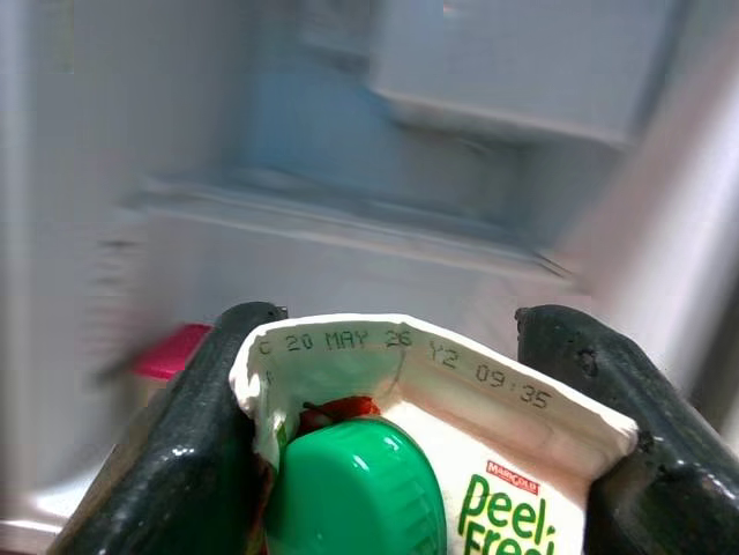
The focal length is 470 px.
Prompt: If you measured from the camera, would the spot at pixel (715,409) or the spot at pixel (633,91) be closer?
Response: The spot at pixel (715,409).

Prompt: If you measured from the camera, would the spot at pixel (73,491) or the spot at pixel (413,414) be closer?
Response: The spot at pixel (413,414).

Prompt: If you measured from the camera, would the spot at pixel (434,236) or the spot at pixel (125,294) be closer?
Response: The spot at pixel (125,294).

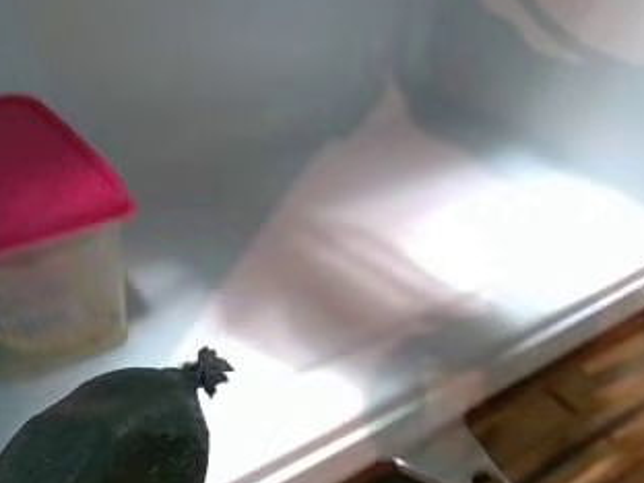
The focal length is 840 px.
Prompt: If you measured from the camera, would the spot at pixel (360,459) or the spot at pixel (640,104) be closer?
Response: The spot at pixel (360,459).

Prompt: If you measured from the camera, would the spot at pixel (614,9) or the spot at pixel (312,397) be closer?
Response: The spot at pixel (312,397).

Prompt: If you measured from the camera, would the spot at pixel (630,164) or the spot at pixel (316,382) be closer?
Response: The spot at pixel (316,382).

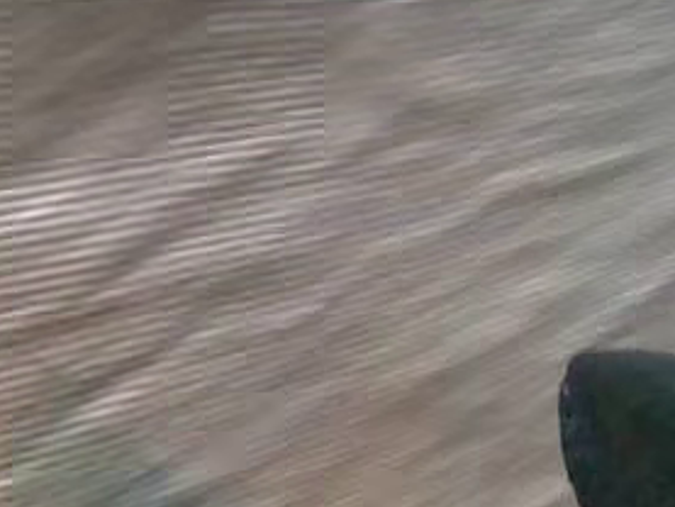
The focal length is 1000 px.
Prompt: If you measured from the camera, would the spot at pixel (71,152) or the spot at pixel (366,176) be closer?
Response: The spot at pixel (71,152).

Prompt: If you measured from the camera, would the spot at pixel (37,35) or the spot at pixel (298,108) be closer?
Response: The spot at pixel (37,35).

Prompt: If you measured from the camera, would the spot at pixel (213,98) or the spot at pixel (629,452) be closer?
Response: The spot at pixel (629,452).

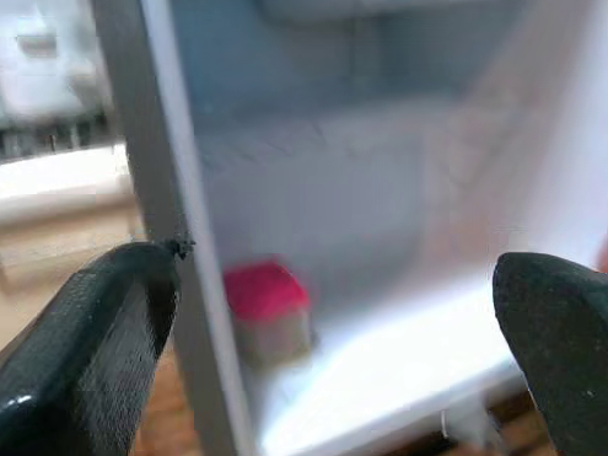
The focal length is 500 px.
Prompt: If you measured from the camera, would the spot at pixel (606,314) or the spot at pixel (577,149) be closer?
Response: The spot at pixel (606,314).

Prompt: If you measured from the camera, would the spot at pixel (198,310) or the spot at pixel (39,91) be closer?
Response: The spot at pixel (198,310).

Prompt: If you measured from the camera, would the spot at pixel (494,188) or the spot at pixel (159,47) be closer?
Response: The spot at pixel (159,47).

